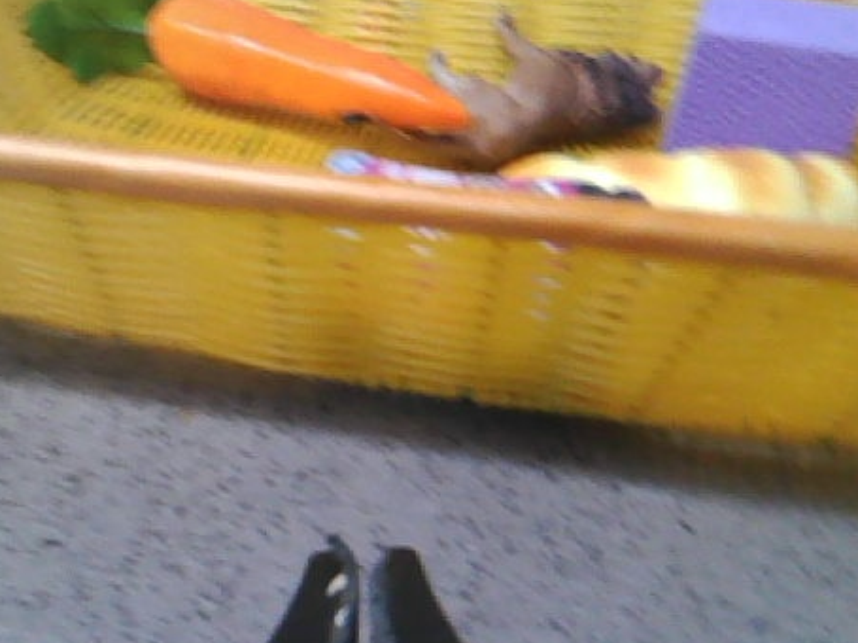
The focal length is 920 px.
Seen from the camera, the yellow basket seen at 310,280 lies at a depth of 20 cm.
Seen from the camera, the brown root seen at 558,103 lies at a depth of 37 cm.
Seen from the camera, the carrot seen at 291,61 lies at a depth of 36 cm.
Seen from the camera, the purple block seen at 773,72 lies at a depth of 32 cm.
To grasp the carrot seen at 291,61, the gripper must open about 3 cm.
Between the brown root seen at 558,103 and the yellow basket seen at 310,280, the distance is 21 cm.
